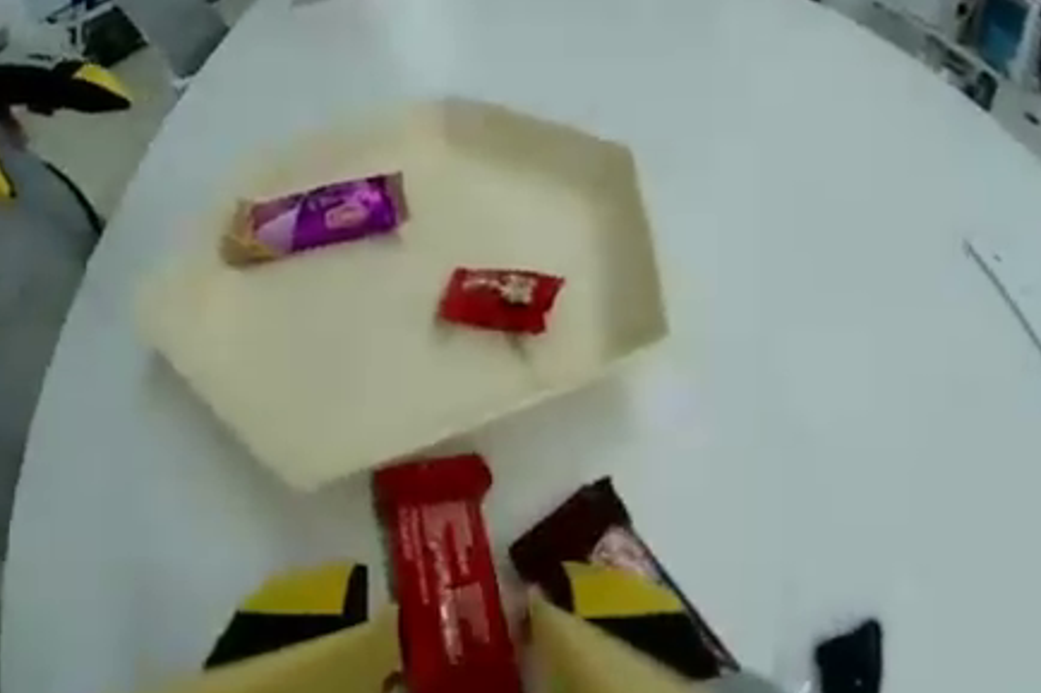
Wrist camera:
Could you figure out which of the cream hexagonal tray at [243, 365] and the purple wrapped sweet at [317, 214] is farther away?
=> It would be the purple wrapped sweet.
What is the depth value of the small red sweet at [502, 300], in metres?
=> The camera is 0.18 metres from the small red sweet at [502, 300].
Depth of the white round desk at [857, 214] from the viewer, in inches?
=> Estimated at 9 inches.
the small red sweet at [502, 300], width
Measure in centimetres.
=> Looks like 2 centimetres.
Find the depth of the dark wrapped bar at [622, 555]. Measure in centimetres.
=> It's about 13 centimetres away.
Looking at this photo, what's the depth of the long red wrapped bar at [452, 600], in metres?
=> It's about 0.12 metres away.
